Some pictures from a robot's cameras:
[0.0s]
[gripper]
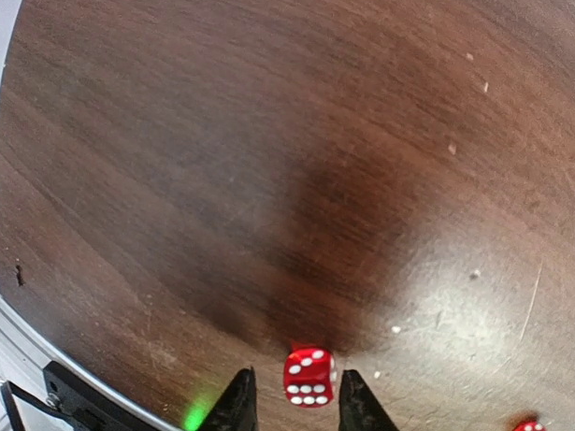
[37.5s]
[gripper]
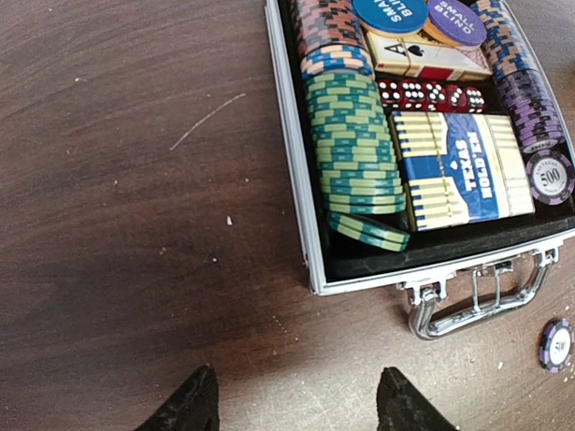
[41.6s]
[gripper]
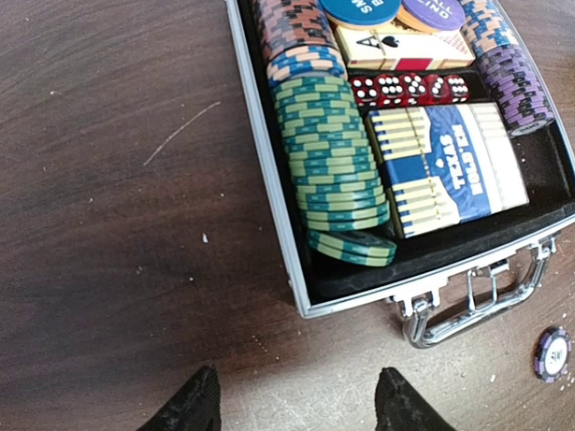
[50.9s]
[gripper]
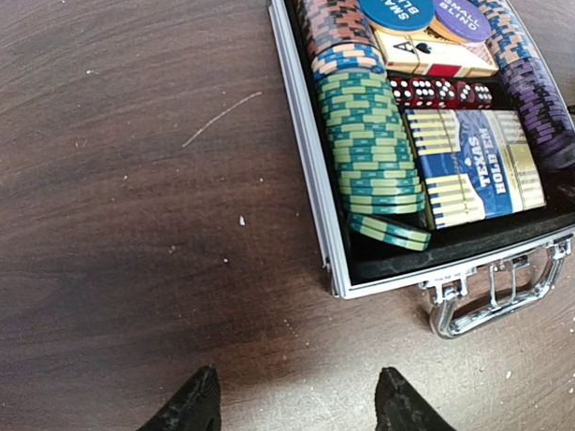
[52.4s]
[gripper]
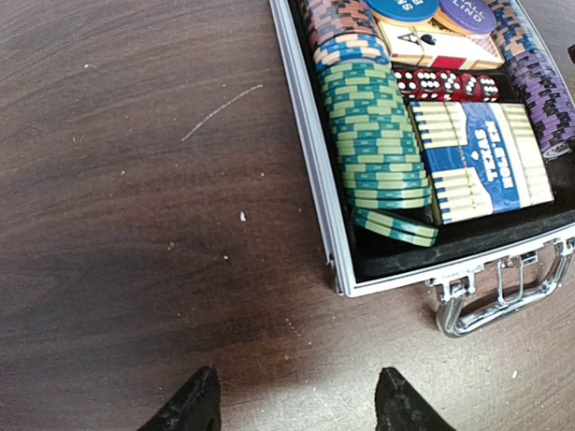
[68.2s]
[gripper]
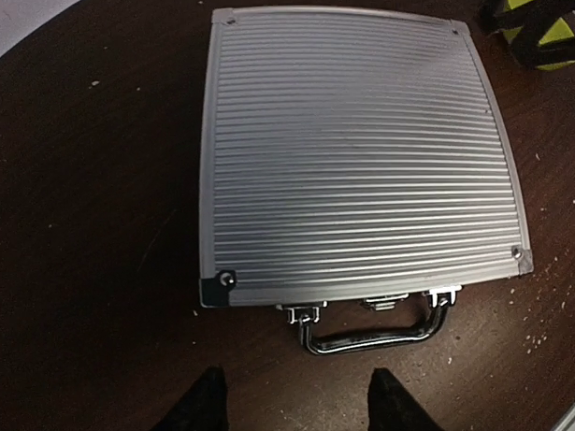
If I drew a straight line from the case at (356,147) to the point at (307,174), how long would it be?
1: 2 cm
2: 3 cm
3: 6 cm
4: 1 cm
2
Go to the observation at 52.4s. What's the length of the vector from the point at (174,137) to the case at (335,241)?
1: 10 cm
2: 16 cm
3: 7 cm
1
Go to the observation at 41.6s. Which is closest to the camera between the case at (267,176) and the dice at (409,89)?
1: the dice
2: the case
2
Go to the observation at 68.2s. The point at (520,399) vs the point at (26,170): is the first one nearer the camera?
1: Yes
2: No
1
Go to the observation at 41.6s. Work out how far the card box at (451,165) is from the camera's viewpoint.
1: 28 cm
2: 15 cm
2
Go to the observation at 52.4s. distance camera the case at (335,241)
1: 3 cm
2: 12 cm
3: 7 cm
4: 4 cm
2
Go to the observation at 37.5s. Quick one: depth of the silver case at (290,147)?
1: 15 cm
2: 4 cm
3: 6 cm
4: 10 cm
1
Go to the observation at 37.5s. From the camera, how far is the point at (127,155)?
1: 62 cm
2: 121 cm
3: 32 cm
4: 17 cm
4
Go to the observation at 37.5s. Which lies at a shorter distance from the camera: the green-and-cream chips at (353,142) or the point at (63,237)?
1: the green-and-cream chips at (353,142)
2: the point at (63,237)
1
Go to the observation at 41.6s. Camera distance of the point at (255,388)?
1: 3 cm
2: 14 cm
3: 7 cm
2
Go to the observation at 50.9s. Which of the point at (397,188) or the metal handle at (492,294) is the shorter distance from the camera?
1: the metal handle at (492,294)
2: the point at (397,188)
2
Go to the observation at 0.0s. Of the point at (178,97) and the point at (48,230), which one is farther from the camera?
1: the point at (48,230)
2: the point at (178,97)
1
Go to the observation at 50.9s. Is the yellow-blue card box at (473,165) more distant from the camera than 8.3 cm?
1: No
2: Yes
2
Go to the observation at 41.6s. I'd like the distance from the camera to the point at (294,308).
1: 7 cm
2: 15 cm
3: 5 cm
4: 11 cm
2
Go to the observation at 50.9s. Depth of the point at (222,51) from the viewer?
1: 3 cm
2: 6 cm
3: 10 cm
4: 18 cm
4
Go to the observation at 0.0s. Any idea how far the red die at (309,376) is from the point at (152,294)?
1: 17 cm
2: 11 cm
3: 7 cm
3
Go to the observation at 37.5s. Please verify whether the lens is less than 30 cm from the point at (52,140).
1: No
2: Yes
2
